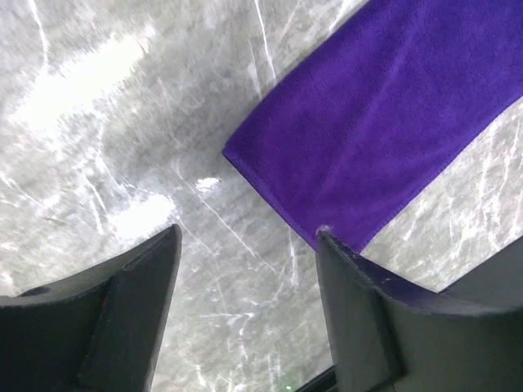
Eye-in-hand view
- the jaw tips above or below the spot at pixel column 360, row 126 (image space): Below
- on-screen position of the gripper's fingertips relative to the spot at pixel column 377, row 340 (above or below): Above
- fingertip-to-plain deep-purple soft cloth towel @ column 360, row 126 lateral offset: Right: 80 millimetres
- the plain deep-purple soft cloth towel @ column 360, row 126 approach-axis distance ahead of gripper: 113 millimetres
